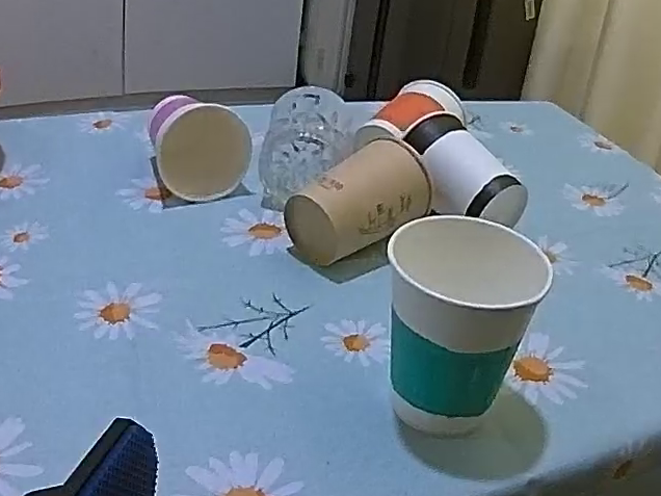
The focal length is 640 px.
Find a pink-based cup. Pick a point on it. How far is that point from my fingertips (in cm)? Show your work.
Where the fingertips would meet: at (414, 413), depth ≈ 13.1 cm
Pink-based cup: at (201, 150), depth ≈ 45.5 cm
Forward = object depth − fingertip depth = 45.5 − 13.1 = 32.4 cm
Right of the fingertips ≈ -15.9 cm
Down from the fingertips ≈ -10.5 cm
Straight-line distance = √(forward² + right² + down²) = √(32.4² + (-15.9)² + (-10.5)²) = 37.6 cm
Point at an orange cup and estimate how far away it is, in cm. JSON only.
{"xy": [419, 108], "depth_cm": 54.1}
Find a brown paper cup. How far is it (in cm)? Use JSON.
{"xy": [362, 204], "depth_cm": 41.0}
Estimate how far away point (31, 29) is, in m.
1.389
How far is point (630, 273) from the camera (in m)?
0.480
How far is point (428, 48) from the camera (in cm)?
137.9
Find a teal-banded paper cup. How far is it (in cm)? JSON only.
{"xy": [466, 321], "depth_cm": 26.6}
